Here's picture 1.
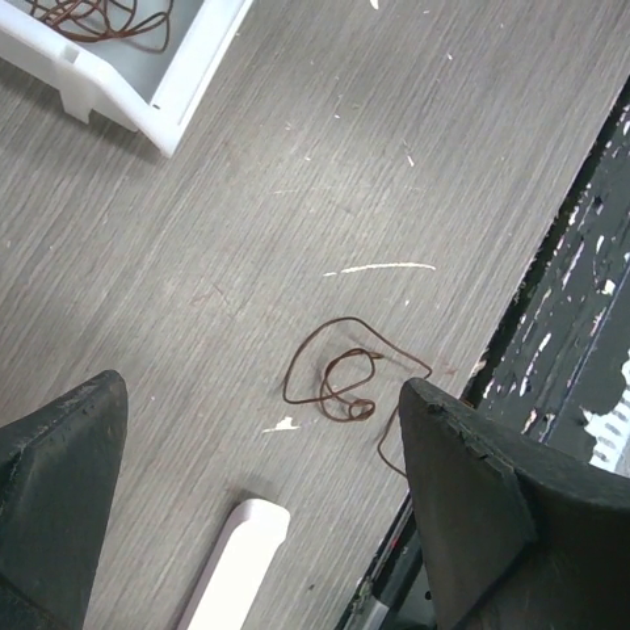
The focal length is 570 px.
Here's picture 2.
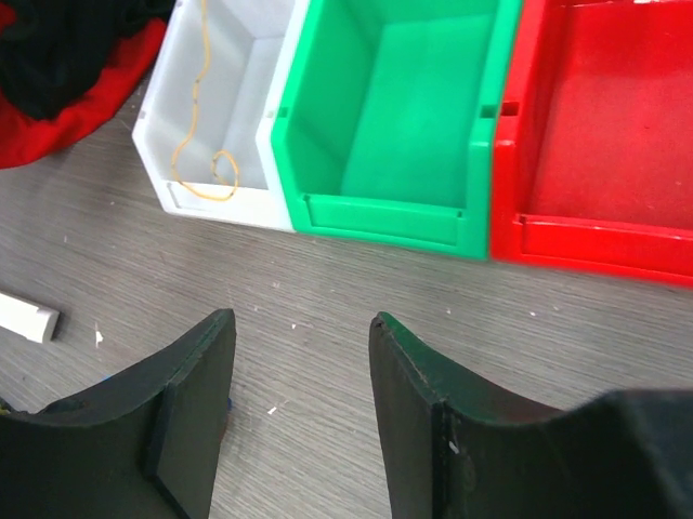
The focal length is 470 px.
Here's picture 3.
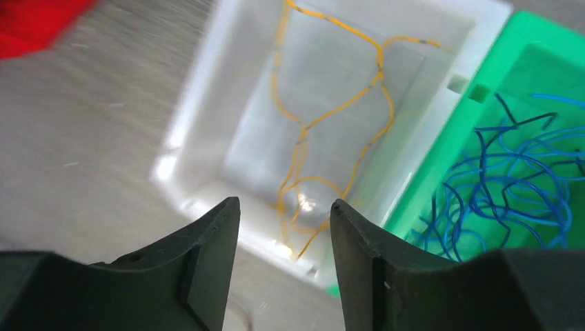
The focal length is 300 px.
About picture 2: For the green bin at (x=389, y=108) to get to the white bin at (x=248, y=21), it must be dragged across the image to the left.
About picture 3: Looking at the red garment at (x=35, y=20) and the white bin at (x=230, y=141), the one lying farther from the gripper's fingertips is the red garment.
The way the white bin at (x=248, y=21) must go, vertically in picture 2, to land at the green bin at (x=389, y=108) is down.
